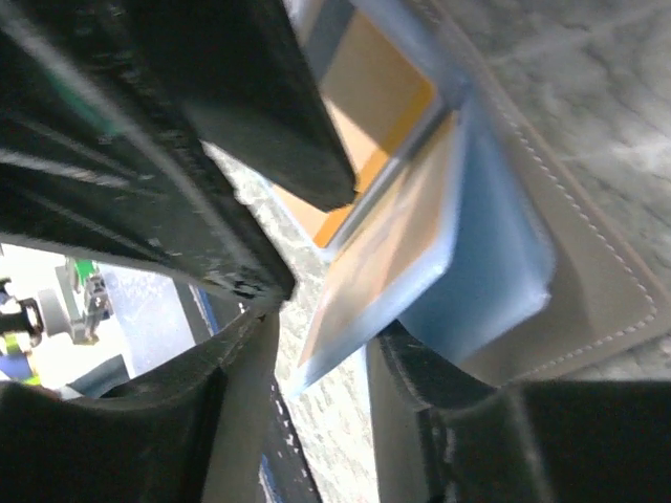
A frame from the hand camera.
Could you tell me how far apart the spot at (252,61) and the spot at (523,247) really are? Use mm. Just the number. 77
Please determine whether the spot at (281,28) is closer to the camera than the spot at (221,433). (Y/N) N
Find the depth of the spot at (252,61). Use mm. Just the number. 110
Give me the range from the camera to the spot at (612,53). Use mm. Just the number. 102
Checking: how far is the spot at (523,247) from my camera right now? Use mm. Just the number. 98
